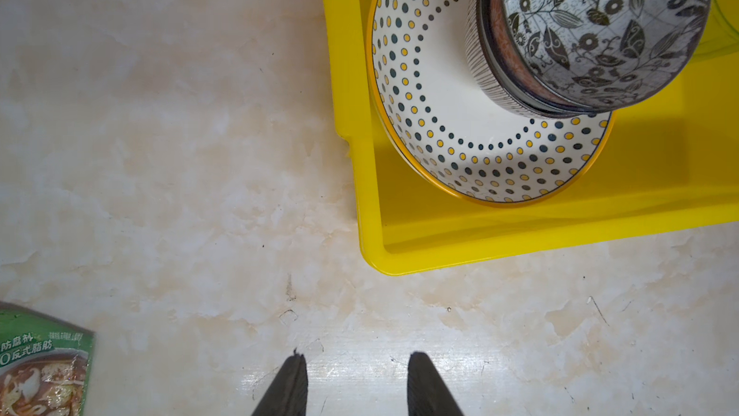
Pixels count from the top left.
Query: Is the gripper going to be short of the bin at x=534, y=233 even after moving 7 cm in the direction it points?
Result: Yes
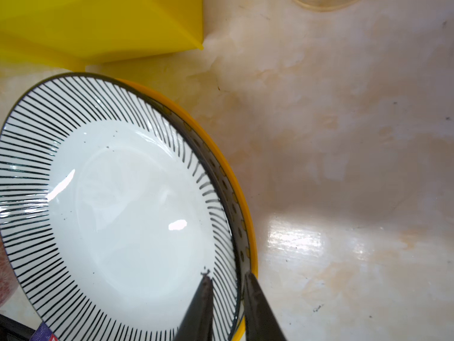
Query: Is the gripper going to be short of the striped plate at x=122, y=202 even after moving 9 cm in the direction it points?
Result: No
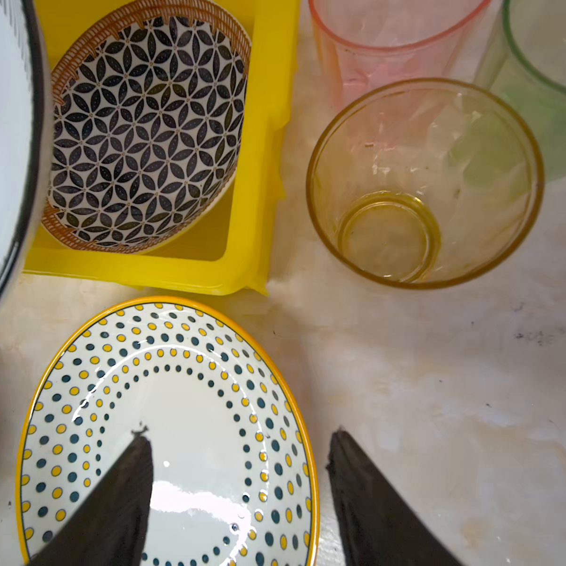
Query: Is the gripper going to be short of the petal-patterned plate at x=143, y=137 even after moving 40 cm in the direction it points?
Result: No
